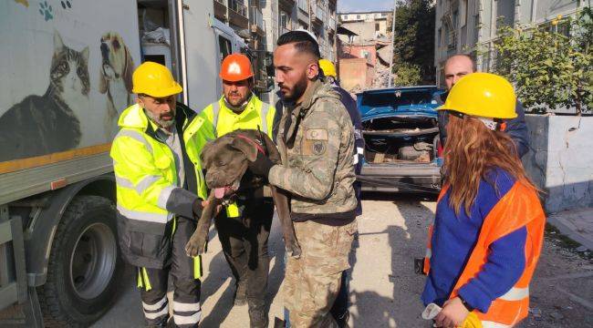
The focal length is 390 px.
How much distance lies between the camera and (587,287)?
3.57 m

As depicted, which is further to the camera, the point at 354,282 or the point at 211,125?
the point at 354,282

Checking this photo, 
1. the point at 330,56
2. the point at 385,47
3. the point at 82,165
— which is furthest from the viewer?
the point at 385,47

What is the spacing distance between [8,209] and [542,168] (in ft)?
20.1

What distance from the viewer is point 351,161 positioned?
214 centimetres

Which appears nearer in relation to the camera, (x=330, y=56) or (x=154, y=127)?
(x=154, y=127)

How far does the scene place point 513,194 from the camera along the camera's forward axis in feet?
4.87

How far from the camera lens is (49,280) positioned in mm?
2773

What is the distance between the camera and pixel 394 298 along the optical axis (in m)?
3.62

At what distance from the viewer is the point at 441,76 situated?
2856 centimetres

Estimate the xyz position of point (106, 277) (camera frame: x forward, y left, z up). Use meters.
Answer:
(3.44, 1.70, -1.01)

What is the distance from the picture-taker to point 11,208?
8.20ft

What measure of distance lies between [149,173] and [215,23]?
4044 mm

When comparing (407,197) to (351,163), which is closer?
(351,163)

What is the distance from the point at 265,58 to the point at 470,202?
6171 millimetres

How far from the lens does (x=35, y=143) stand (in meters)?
2.48

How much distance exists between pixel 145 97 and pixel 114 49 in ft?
4.20

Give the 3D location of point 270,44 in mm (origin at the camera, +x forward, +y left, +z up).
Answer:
(25047, 1688, 7787)

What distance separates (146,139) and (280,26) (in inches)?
1056

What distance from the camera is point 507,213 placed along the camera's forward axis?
1.47 m

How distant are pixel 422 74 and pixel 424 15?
529cm

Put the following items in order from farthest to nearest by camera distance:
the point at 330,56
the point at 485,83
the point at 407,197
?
the point at 330,56 > the point at 407,197 > the point at 485,83

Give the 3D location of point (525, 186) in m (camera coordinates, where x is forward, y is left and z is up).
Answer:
(1.51, -0.90, -0.09)
